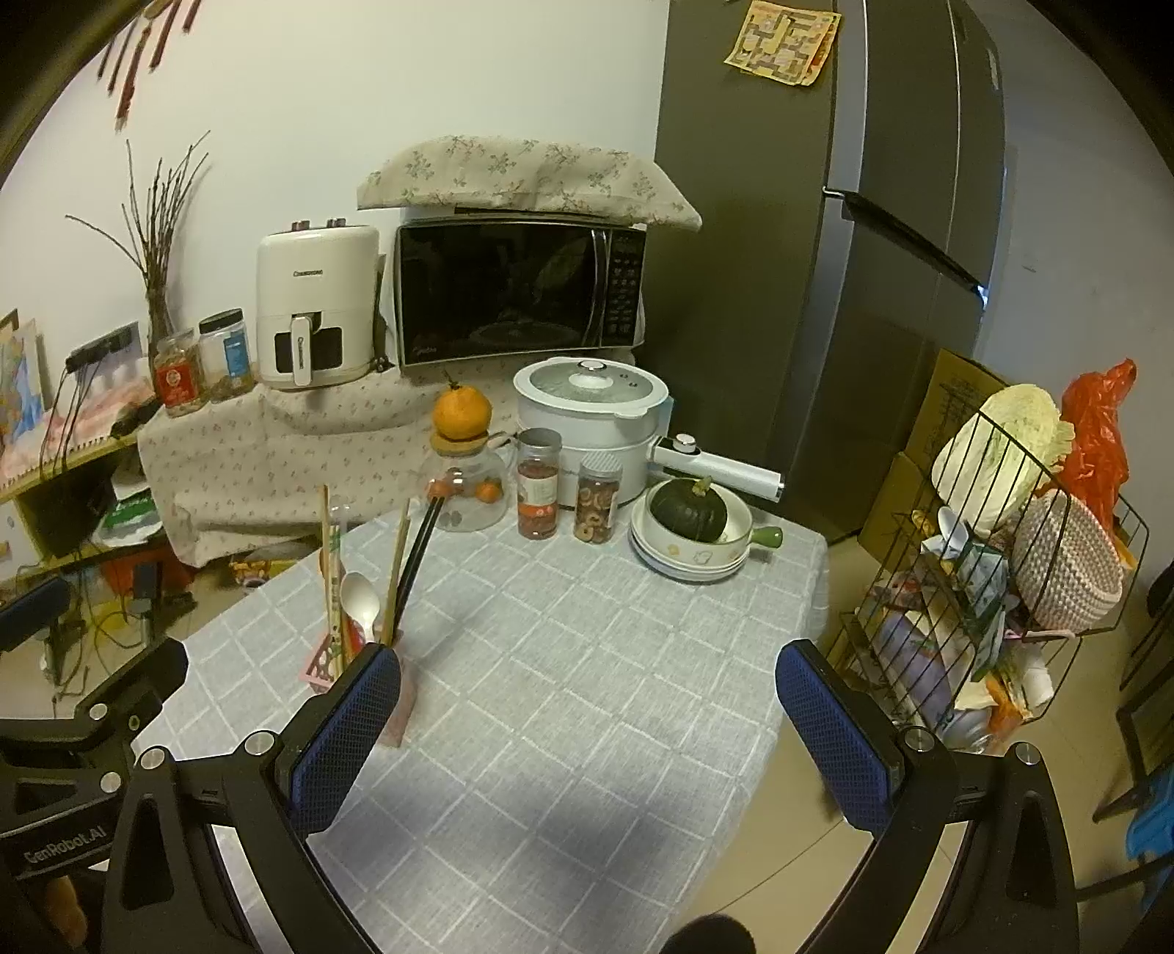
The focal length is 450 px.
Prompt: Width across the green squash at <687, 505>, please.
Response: 10.0 cm.

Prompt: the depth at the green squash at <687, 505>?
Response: 55.8 cm.

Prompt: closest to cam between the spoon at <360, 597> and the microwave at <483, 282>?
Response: The spoon.

